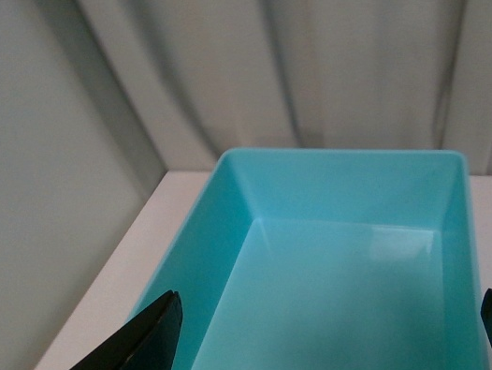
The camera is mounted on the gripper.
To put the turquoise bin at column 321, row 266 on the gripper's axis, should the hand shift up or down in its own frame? down
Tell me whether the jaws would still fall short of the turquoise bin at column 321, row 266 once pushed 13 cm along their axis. yes
